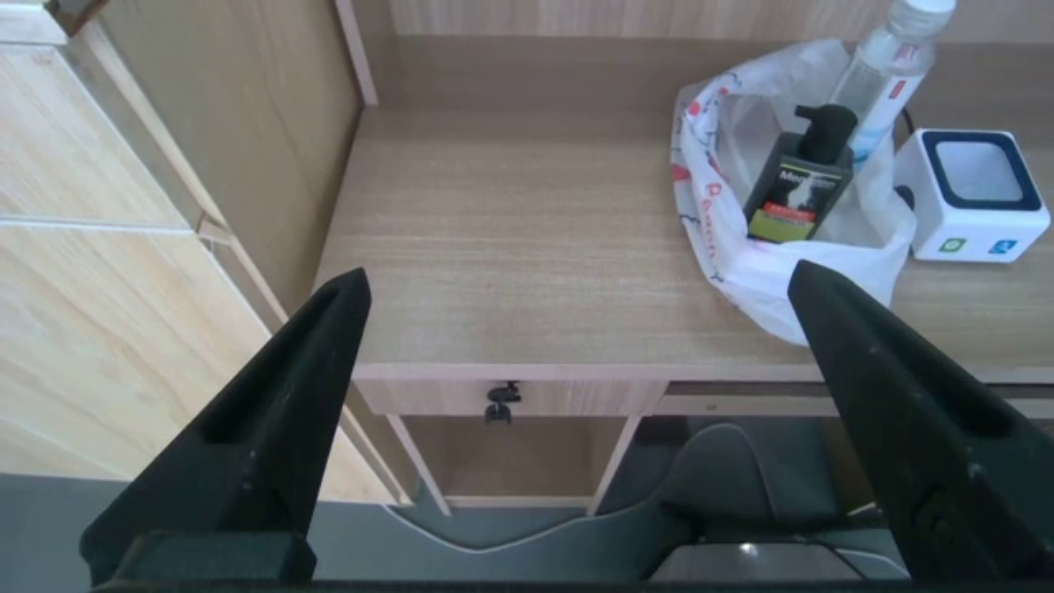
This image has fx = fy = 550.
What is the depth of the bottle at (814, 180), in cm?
43.2
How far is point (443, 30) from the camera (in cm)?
66.5
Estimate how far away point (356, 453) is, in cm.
74.8
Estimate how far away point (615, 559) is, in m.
0.976
